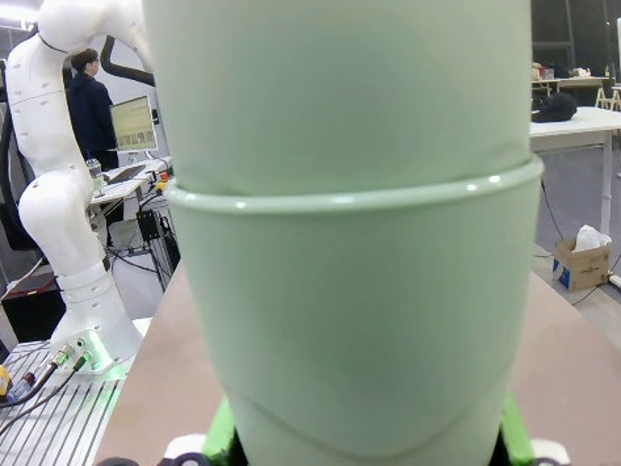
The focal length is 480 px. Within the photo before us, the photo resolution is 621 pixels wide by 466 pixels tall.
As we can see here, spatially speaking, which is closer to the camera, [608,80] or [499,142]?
[499,142]

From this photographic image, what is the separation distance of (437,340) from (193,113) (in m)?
0.05

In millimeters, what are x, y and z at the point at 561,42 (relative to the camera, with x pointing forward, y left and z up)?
(5437, -3383, 2661)

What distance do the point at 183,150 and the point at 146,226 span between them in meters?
2.63

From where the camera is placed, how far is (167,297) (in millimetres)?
826

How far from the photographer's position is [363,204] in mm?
60

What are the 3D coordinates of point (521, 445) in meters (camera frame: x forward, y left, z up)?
(0.094, -0.049, -0.049)

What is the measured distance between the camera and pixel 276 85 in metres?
0.06

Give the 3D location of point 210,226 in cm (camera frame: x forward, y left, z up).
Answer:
(6.9, 1.5, 0.1)

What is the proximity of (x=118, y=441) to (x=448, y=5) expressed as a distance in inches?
21.54

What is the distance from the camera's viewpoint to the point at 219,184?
2.67 inches

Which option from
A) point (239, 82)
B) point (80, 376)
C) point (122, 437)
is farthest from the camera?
point (80, 376)

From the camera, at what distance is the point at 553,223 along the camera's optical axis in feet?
9.50

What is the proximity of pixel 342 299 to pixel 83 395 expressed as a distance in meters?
0.91

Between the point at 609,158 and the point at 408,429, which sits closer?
the point at 408,429

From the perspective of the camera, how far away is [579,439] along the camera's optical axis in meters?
0.35

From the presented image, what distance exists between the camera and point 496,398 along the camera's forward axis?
3.28 inches

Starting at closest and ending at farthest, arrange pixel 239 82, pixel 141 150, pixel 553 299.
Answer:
pixel 239 82 → pixel 553 299 → pixel 141 150

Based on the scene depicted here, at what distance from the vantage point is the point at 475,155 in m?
0.06

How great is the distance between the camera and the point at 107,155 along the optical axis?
136.61 inches

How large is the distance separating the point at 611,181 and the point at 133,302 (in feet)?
8.54

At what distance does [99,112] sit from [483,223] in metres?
3.82

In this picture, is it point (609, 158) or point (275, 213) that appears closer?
point (275, 213)
